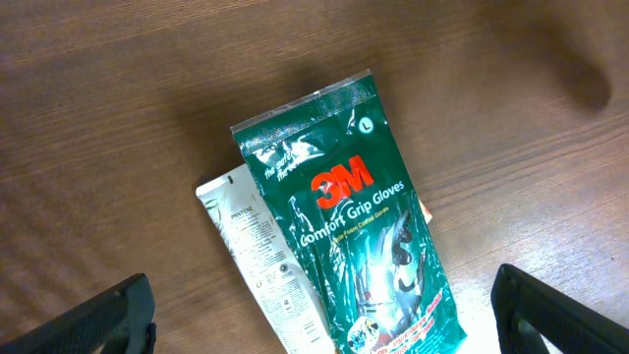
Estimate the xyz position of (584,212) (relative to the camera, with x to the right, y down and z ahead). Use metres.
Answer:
(0.328, 0.043, 0.385)

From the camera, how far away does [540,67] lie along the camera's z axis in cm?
38.2

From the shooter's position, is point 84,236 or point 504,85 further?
point 504,85

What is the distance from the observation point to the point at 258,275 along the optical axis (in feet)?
0.92

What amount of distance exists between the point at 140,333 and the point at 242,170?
0.710 ft

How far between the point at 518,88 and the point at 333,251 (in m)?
0.30

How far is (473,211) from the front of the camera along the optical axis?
36.1 cm

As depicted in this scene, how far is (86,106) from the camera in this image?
297 mm

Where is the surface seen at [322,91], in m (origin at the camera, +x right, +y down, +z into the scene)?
(0.006, -0.073, 0.271)

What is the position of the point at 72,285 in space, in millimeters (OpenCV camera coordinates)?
(-223, 99, 290)

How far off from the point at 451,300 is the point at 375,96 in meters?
0.22

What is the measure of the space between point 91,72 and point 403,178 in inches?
12.25

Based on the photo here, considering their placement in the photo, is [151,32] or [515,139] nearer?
[151,32]

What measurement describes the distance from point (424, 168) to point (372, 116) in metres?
0.10

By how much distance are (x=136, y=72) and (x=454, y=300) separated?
0.39 meters

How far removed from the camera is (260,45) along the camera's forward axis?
1.072 ft

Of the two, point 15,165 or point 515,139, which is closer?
point 15,165

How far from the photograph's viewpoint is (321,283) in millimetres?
271

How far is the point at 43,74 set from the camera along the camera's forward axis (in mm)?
292

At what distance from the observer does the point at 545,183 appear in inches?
14.88

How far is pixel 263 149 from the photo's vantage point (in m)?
0.25
